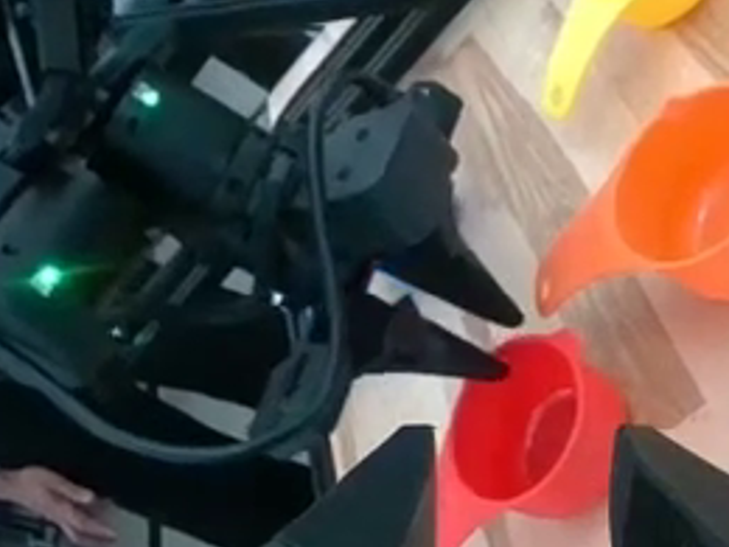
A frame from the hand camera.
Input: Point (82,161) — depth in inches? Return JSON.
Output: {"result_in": 13.8}
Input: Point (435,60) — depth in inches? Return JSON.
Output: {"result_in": 27.1}
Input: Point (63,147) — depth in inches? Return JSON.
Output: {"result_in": 13.3}
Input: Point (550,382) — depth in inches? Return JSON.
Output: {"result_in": 16.8}
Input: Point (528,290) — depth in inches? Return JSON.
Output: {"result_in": 19.7}
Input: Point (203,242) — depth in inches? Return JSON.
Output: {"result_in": 14.6}
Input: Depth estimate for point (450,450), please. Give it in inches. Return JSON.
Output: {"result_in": 16.5}
